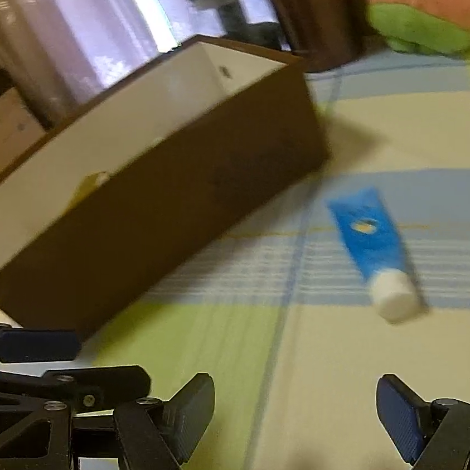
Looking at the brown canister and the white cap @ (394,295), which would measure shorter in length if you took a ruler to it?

The white cap.

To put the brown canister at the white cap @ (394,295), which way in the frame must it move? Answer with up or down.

Down.

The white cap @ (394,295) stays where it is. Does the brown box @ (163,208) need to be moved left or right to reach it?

Right.

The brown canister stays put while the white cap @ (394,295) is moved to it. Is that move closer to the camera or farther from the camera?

Farther.

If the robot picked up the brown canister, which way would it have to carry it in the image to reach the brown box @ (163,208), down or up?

Down.

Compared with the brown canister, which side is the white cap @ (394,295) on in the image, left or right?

Right.

